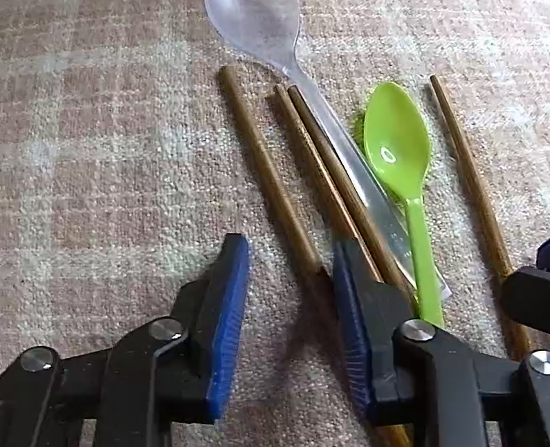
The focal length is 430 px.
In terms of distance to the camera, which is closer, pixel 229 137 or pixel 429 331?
pixel 429 331

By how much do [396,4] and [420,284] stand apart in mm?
129

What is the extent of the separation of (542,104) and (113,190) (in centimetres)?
18.7

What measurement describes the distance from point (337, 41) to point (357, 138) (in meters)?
0.046

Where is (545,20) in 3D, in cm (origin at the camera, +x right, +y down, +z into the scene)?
(15.7, -11.0, 18.9)

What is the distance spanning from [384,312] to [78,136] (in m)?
0.115

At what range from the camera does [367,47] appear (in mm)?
163

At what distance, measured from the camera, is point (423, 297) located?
13.1cm

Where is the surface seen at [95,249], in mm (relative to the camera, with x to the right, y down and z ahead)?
(-56, 10, 127)

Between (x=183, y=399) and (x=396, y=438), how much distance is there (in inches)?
3.15

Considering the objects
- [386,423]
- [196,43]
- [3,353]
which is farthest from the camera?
[196,43]

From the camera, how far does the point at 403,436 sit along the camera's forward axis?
0.117m

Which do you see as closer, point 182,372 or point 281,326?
point 182,372

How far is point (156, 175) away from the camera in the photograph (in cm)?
13.7

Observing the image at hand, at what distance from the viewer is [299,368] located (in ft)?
0.409

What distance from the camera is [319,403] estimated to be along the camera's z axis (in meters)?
0.122

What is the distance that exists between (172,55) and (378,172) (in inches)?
3.49

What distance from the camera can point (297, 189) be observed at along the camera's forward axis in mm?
141

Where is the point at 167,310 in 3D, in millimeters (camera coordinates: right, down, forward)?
(-32, 27, 125)

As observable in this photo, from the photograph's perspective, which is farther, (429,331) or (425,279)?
(425,279)

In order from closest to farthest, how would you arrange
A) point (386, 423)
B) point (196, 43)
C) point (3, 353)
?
point (386, 423) → point (3, 353) → point (196, 43)

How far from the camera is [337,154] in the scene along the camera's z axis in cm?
14.4

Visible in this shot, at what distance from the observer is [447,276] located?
0.452 ft
